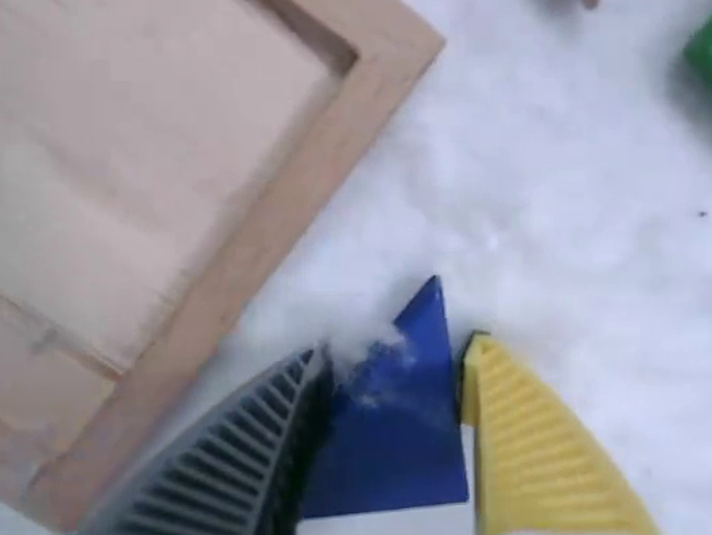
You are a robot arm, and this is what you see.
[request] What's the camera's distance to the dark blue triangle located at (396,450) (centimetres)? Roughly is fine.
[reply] 12 centimetres
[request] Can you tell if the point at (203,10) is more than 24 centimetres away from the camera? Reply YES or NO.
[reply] NO
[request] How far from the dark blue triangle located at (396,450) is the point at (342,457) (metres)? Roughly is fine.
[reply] 0.01 metres
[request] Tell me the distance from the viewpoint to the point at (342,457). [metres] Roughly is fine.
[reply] 0.12 metres
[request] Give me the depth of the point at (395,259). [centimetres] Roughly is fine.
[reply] 12 centimetres
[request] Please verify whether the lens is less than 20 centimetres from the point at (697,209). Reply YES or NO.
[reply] YES
